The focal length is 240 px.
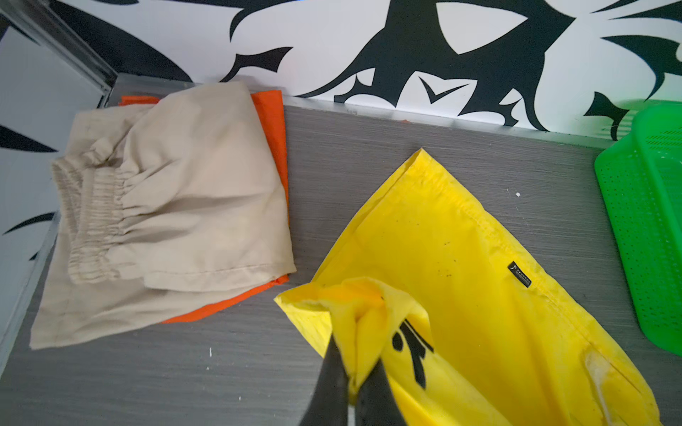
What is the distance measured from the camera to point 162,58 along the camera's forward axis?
400 millimetres

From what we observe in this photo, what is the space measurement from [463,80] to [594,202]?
317 millimetres

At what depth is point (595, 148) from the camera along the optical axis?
461mm

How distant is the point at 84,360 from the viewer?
30.6 cm

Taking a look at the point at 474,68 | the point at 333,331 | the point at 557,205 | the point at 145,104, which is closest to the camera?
the point at 333,331

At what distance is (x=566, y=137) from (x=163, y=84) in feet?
2.554

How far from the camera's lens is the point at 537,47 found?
0.334m

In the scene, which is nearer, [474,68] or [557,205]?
[474,68]

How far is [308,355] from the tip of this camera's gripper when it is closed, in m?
0.281

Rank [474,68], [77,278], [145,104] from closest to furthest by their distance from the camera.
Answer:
[77,278], [145,104], [474,68]

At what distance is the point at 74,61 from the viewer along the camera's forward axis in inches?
15.15

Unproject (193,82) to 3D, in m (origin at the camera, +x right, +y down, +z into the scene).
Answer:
(-0.290, -0.212, 0.444)

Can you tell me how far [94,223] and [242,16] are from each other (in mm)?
307

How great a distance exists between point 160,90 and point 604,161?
0.788 metres

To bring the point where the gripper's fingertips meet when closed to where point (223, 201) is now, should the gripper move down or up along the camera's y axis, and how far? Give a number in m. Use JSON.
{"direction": "up", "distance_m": 0.054}

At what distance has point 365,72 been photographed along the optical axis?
0.396m

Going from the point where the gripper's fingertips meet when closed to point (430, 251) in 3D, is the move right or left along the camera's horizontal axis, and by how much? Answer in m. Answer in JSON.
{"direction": "right", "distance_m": 0.129}

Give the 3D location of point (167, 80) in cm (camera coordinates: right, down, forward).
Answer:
(-33.6, -21.4, 44.1)

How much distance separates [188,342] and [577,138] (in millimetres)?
752

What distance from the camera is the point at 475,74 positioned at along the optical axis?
0.383 metres

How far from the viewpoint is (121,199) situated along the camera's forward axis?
0.293 meters

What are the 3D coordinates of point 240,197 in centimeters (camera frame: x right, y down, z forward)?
(-14.5, -0.9, 32.0)

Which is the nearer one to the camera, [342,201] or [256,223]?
[256,223]

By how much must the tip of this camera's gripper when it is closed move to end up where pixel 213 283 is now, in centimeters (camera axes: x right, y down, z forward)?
(-16.2, 3.8, 19.3)

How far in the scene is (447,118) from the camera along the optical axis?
0.467 meters

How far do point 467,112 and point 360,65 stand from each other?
22.6 centimetres
